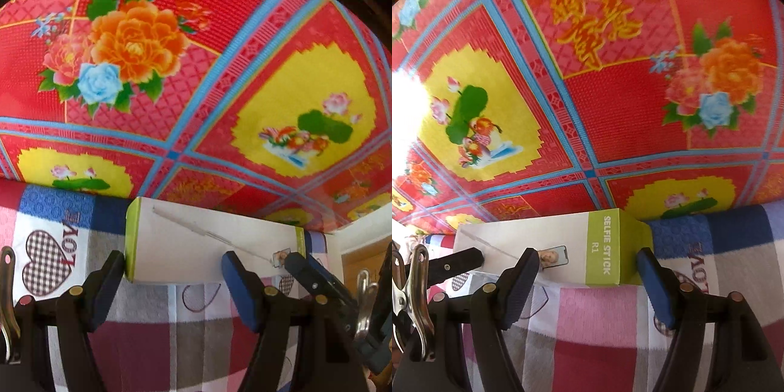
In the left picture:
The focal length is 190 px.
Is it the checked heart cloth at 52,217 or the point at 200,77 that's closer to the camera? The point at 200,77.
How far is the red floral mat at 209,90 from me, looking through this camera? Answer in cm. 8.7 cm.
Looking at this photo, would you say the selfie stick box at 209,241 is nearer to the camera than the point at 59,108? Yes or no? No.
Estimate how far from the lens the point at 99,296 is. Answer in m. 0.071 m.
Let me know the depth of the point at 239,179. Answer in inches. 6.5 in.
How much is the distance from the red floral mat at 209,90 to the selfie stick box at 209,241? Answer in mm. 103 mm.
